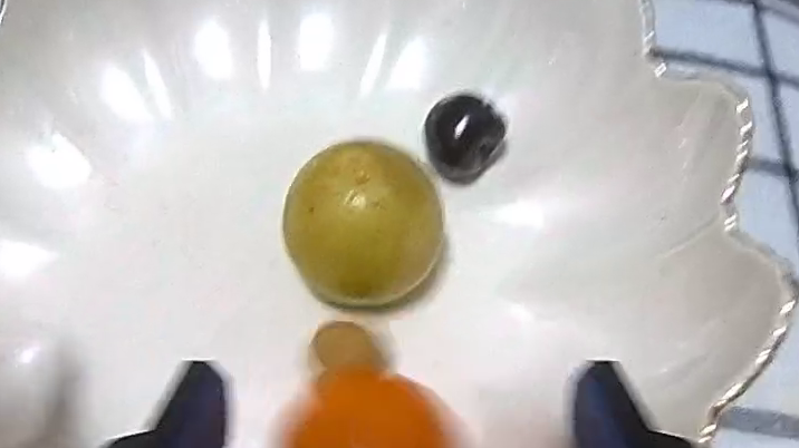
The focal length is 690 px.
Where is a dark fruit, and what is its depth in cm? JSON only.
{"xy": [467, 136], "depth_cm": 22.9}
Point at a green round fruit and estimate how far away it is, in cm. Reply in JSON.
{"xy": [362, 211], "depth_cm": 18.6}
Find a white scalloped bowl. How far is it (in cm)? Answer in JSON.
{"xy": [100, 161], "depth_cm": 24.7}
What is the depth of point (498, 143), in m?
0.235
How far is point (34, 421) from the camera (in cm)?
18.2
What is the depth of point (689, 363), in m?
0.156
